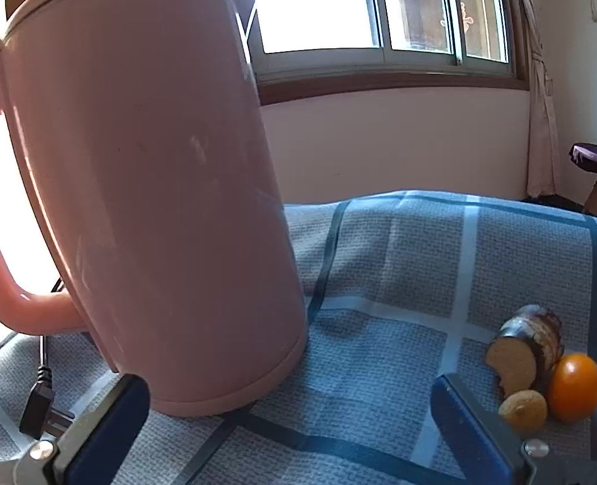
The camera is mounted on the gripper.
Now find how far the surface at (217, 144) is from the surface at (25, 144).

Looks like 90 millimetres.

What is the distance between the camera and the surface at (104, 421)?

About 74 millimetres from the camera.

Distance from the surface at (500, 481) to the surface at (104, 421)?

Close to 107 millimetres.

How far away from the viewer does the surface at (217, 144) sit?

Estimated at 139 millimetres.

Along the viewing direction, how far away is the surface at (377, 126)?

About 1136 millimetres from the camera.

